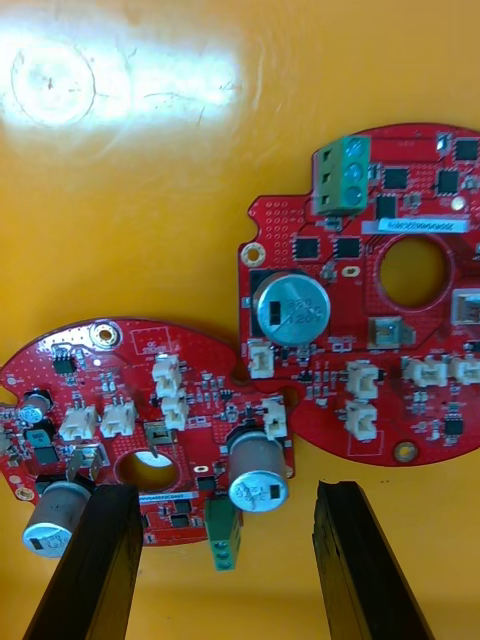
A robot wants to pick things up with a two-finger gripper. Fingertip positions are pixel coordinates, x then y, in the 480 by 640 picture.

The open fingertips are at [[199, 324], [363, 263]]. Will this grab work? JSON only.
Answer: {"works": true}

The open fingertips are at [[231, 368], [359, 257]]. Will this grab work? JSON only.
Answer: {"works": true}

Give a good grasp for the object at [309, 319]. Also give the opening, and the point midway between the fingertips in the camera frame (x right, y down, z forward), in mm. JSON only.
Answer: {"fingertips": [[209, 302], [358, 301]], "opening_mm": 37, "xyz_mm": [13, -2, 98]}

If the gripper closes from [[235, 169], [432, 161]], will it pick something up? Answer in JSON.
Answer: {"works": true}

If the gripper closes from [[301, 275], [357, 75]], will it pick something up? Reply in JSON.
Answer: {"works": false, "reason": "blocked"}

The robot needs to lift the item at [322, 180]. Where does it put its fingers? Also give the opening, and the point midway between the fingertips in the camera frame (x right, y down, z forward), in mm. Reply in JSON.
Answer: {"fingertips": [[271, 179], [398, 182]], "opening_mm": 31, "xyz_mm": [25, -31, 95]}

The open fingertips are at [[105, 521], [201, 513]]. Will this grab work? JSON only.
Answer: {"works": false, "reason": "finger_hits_object"}

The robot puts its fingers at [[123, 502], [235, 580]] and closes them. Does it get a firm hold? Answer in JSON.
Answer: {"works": false, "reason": "misses"}

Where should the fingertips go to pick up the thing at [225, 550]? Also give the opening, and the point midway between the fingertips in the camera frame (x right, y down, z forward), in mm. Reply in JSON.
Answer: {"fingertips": [[177, 529], [272, 519]], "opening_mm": 31, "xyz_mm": [-2, 71, 129]}

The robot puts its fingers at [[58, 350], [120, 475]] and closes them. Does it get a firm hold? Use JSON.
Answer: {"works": true}

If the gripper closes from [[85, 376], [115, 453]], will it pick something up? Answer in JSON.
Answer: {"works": true}

